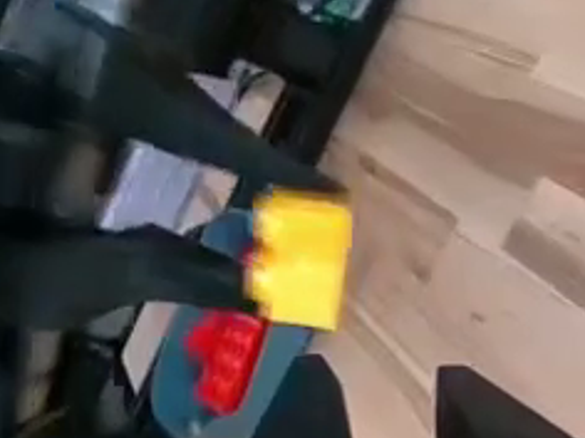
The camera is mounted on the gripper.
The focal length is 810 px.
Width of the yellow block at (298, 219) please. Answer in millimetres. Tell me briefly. 27 millimeters, roughly.
